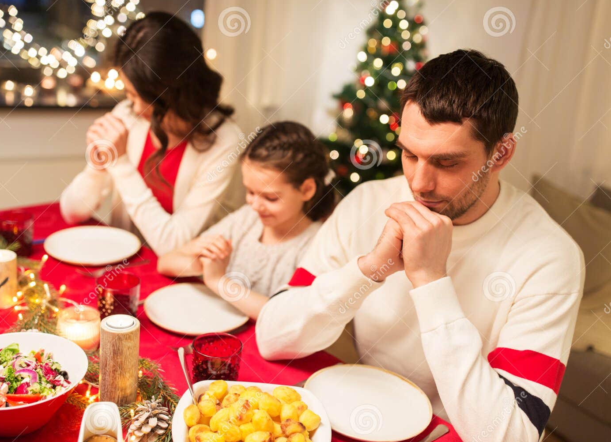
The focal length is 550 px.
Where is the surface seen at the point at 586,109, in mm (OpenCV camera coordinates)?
(1568, -623, 3116)

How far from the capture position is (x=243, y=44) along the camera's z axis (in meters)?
4.27

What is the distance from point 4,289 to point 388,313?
3.32ft

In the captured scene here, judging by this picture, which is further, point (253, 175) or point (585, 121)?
point (585, 121)

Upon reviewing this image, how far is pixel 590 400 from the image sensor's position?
7.67 feet

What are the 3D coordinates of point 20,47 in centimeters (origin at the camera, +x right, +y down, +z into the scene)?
(-189, -115, 368)

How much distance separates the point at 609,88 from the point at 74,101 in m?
3.38

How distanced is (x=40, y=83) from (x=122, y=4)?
33.1 inches

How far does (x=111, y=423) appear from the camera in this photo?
0.96 m

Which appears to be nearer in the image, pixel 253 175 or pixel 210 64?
pixel 253 175

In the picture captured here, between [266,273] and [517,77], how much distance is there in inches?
85.6

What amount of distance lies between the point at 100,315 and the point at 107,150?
0.99 meters

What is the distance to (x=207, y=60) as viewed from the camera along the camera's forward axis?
4.27 metres

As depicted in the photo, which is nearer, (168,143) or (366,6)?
(168,143)

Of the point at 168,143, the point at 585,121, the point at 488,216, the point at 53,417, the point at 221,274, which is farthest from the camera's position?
the point at 585,121

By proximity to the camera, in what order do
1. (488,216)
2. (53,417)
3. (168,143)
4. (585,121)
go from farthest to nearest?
(585,121)
(168,143)
(488,216)
(53,417)

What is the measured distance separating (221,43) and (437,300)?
3604mm

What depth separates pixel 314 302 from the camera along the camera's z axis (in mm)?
1373

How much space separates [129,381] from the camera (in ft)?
3.56

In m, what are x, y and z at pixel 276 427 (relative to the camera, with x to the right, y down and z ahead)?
(-0.05, 0.38, 1.00)

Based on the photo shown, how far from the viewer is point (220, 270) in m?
1.67

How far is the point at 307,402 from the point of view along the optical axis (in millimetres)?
1093

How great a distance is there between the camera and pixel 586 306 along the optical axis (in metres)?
2.75
